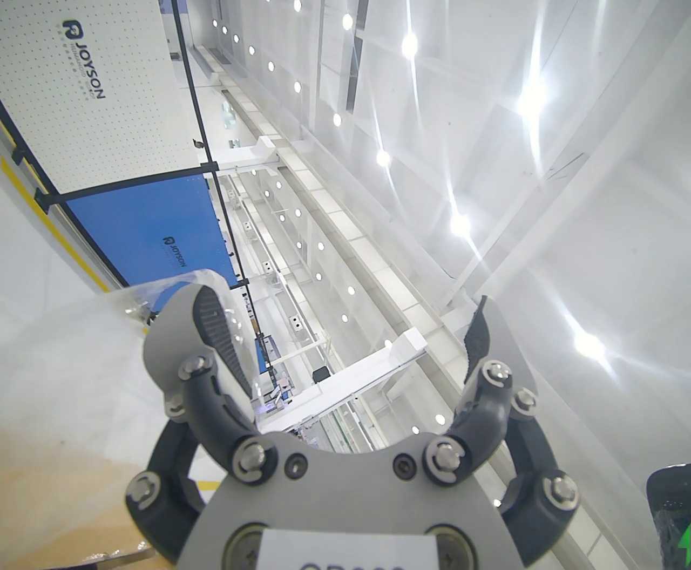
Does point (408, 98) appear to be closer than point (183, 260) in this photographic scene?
No

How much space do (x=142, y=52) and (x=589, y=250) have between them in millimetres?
7654

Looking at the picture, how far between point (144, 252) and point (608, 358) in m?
8.919

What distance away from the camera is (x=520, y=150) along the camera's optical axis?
19.770 ft

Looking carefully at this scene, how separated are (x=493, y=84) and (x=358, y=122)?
493.4cm

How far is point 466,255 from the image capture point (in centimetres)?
799.3

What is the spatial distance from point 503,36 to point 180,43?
23.511 ft

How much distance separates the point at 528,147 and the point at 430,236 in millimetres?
3595

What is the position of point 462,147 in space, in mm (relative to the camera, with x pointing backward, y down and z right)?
(-7050, -3811, 3031)

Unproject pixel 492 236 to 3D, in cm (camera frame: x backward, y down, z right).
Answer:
(-714.0, -133.8, 387.7)

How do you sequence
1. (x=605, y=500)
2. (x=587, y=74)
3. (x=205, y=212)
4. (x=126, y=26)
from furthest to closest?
(x=605, y=500) > (x=587, y=74) > (x=205, y=212) > (x=126, y=26)

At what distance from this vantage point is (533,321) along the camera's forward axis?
7.035m

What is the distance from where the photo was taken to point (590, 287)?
5.676 metres

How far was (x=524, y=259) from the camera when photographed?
6602mm

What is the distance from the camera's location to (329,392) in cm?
725.5

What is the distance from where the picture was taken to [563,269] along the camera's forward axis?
601.8 cm

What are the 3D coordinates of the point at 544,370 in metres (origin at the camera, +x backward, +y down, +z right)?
(-7.174, 2.471, 5.492)

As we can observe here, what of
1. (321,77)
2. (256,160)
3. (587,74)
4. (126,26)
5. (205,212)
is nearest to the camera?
(126,26)

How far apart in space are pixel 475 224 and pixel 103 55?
802.7cm

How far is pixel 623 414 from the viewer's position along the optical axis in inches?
225.24

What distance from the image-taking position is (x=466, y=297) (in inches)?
327.14

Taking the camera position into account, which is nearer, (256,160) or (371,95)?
(371,95)

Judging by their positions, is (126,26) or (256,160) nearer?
(126,26)
